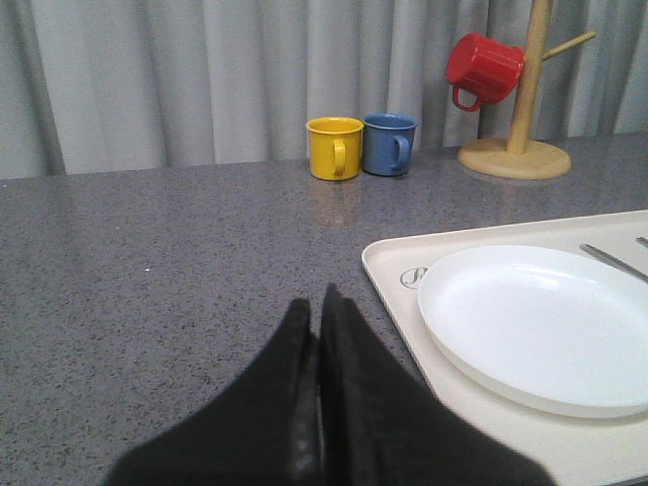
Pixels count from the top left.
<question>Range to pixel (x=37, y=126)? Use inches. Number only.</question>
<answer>26.2</answer>
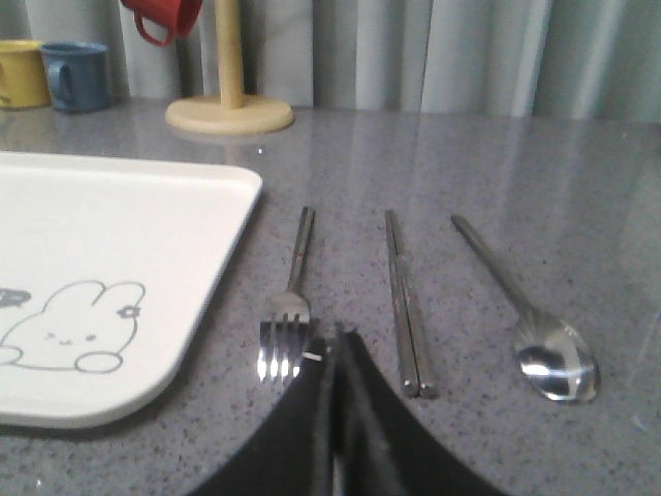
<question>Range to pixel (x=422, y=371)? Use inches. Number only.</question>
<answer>9.0</answer>
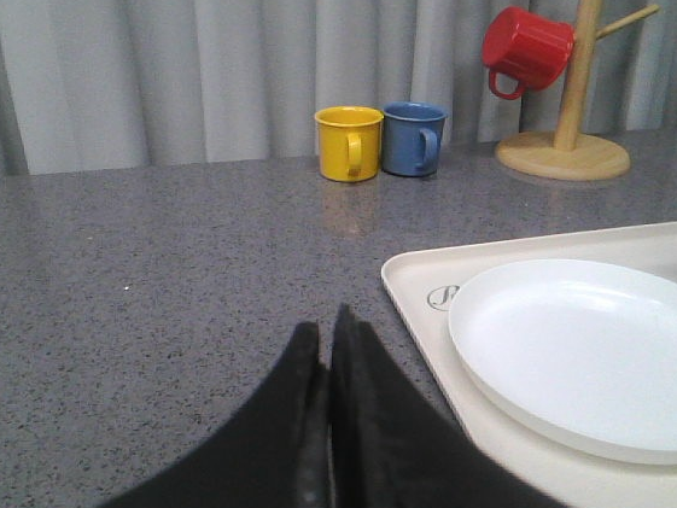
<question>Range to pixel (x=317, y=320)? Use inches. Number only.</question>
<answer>16.6</answer>
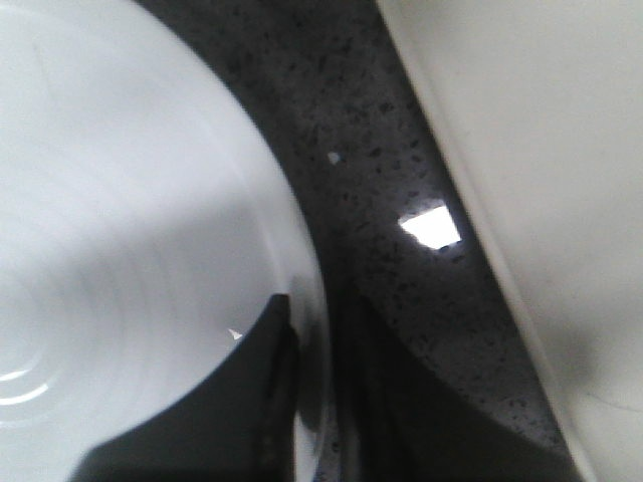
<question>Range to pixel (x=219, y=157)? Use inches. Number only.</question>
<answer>4.9</answer>
